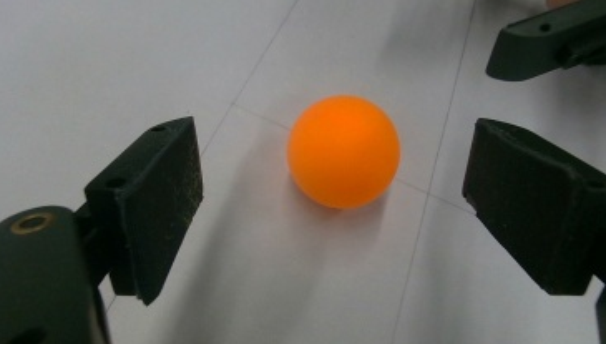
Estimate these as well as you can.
**Question:** How far away from the viewer does point column 517, row 27 sit? Answer in centimeters.
**Answer:** 11.0 cm

**Question:** Which one's further back, point column 53, row 181 or point column 449, row 228?
**Answer:** point column 449, row 228

**Question:** Point column 405, row 193 — depth? Answer in centimeters.
**Answer:** 15.2 cm

**Question:** From the camera's point of view, which is nearer: point column 223, row 68 or point column 442, row 34?
**Answer:** point column 223, row 68

